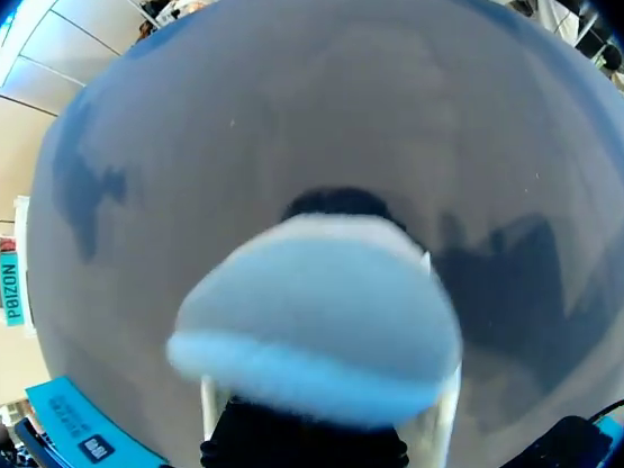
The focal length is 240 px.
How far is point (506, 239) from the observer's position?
0.118 metres

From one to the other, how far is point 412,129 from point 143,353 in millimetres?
295

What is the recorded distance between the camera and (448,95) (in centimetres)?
13.0

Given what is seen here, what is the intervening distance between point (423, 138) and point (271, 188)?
0.104 metres

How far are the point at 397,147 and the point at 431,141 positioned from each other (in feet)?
0.081

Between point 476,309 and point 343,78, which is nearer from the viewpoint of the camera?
point 476,309

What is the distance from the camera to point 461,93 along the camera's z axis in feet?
0.421

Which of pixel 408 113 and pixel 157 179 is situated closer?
pixel 408 113

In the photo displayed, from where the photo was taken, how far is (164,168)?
16.9 cm

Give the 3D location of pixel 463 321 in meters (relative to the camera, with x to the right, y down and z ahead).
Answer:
(0.097, 0.054, 0.121)

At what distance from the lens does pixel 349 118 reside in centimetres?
14.2

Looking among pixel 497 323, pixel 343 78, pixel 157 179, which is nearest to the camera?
pixel 497 323

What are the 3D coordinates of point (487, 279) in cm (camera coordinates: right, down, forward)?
(11.3, 2.8, 12.0)

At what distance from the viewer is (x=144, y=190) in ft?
0.565

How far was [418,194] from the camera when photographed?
0.132 m

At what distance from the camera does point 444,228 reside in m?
0.128

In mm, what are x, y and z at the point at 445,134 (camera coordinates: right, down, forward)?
(89, -67, 130)

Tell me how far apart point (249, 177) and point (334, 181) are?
2.25 inches

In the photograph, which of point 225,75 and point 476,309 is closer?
point 476,309

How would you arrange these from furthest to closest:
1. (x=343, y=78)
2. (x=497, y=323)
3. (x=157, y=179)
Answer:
(x=157, y=179)
(x=343, y=78)
(x=497, y=323)

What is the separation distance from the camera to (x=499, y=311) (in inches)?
4.58

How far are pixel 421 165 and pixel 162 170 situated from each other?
0.651 ft

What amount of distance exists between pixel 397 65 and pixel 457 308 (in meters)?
0.175
